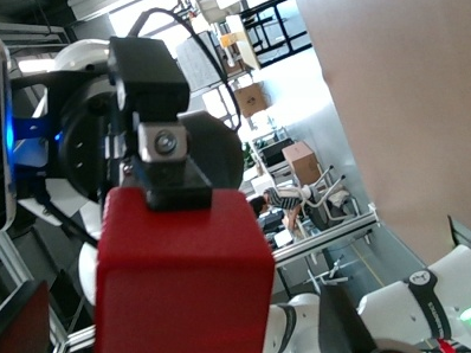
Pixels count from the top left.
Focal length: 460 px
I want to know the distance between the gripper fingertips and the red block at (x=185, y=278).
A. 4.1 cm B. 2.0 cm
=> B. 2.0 cm
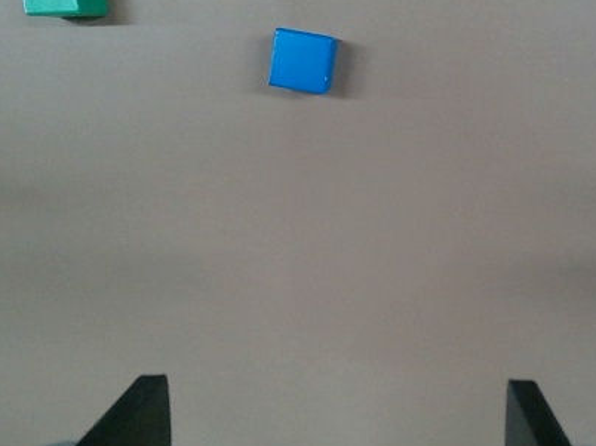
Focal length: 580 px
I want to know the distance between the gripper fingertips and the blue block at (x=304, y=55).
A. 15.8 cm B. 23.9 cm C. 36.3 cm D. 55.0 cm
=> C. 36.3 cm
